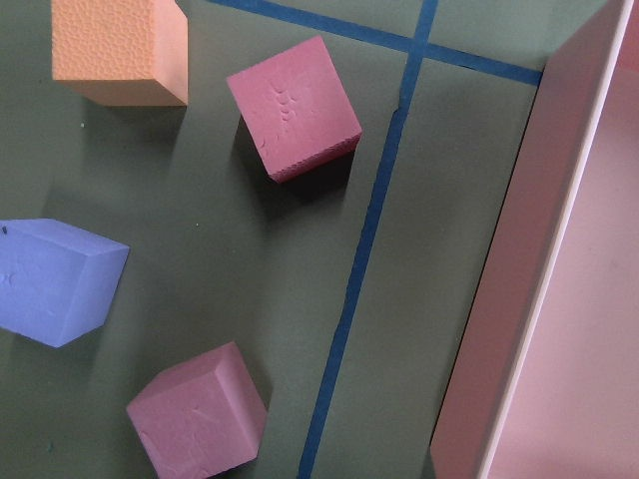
Please report how much more distance separates the camera from the spot at pixel 112,438 than from the spot at pixel 82,20. I need it in millimeters. Format: JSON
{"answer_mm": 75}
the depth at the spot at pixel 158,139, in millimeters? Format: JSON
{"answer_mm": 324}
Estimate the camera's range to the spot at pixel 227,257. I need it in millimeters. Format: JSON
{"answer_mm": 328}
At what distance from the camera does the spot at pixel 117,391 appear, in millimeters? Format: JSON
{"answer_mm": 334}
In three-dimensional space, how far apart are the spot at pixel 117,391 and the spot at pixel 158,139, in millimeters? Format: JSON
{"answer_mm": 184}
Please give distance of the spot at pixel 112,438 from the spot at pixel 227,257. I need it in millimeters. Format: JSON
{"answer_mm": 158}
What is the Euclidean distance between the spot at pixel 419,196 and the spot at pixel 82,20, in millimeters? Format: JSON
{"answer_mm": 234}
More than 200 mm between the camera and the spot at pixel 67,186? Format: JSON
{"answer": true}
